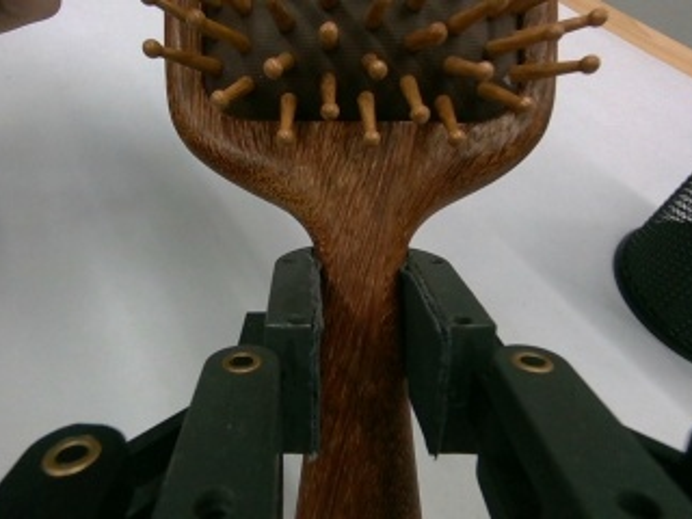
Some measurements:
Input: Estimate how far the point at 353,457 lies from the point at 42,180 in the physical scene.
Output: 0.204 meters
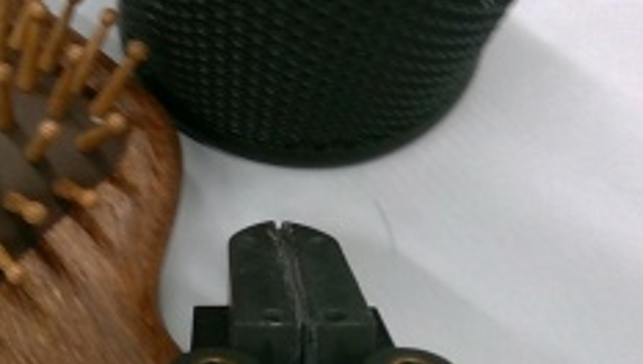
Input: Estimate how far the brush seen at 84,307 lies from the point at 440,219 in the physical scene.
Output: 0.073 meters
